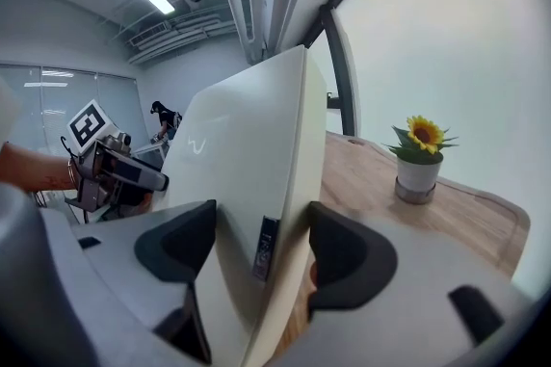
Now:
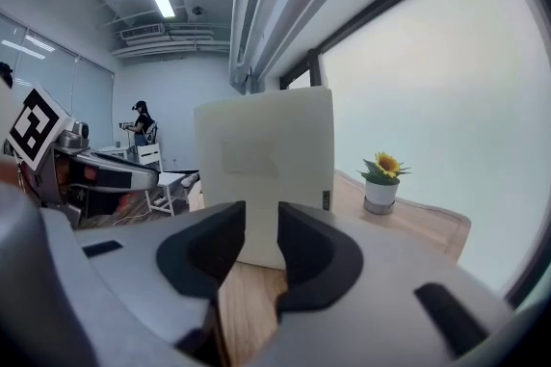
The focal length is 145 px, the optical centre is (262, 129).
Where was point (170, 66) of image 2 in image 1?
[185, 59]
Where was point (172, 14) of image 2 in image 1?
[172, 9]
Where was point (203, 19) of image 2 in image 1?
[206, 5]
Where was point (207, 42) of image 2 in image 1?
[215, 26]
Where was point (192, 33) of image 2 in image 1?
[198, 21]
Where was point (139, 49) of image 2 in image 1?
[152, 51]
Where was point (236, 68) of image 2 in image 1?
[249, 45]
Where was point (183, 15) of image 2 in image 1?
[184, 7]
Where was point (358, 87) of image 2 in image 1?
[383, 38]
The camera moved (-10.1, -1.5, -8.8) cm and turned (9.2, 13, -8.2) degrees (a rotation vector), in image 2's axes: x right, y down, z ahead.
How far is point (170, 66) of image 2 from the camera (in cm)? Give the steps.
Match in image 1: (185, 59)
Lens distortion: too large to triangulate
Depth by eye: about 286.4 cm
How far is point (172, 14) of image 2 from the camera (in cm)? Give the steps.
Match in image 1: (172, 9)
Lens distortion: too large to triangulate
Depth by eye: about 176.4 cm
